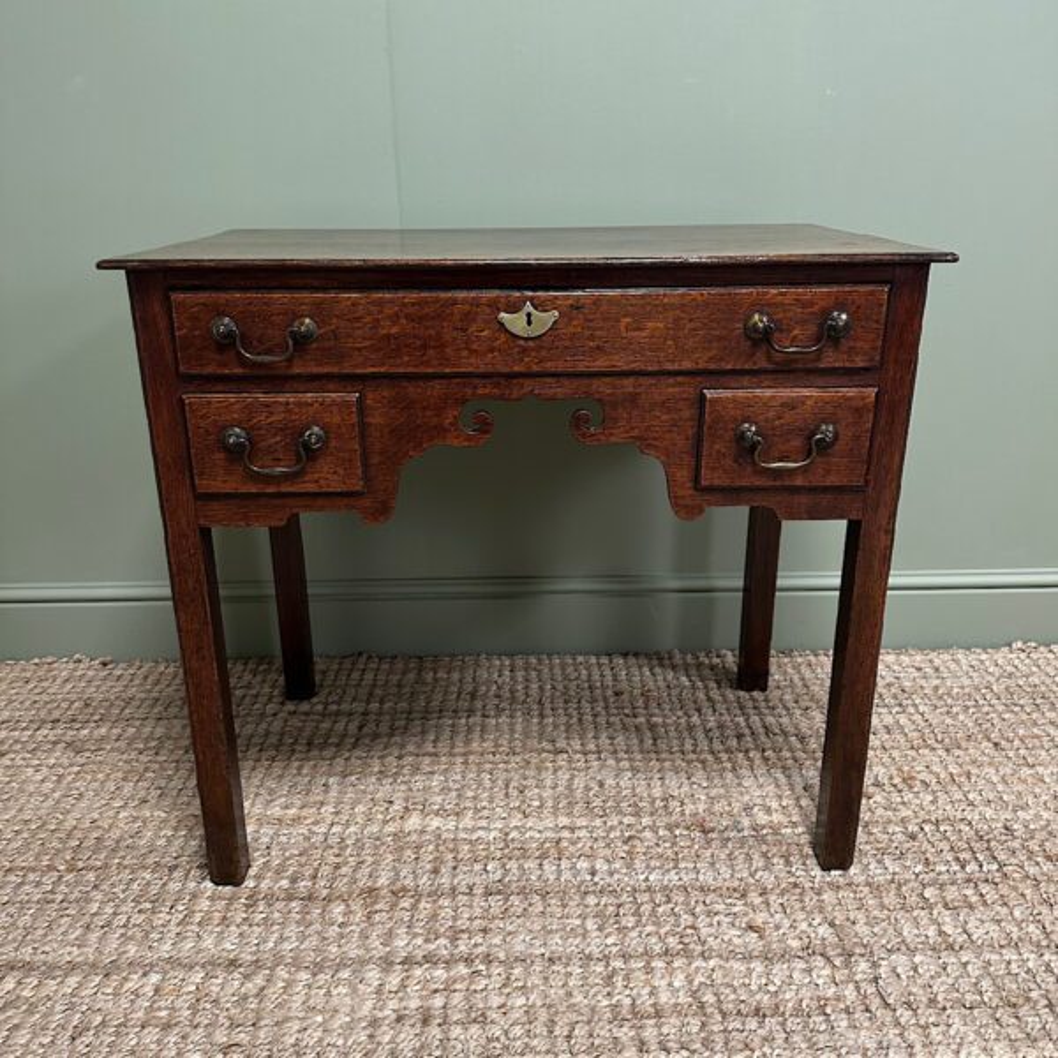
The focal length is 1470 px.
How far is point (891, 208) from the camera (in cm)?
189.0
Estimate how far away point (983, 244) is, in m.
1.90
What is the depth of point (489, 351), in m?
1.43
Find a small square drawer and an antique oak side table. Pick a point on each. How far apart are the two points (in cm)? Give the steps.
Small square drawer: pixel (275, 443), depth ≈ 144.5 cm
Antique oak side table: pixel (529, 325), depth ≈ 141.5 cm
Gap in the image plane ≈ 27.4 cm
Depth gap = 144.5 - 141.5 = 3.0 cm
Total distance = √(gap in the image plane² + depth gap²) = √(27.4² + 3.0²) = 27.6 cm
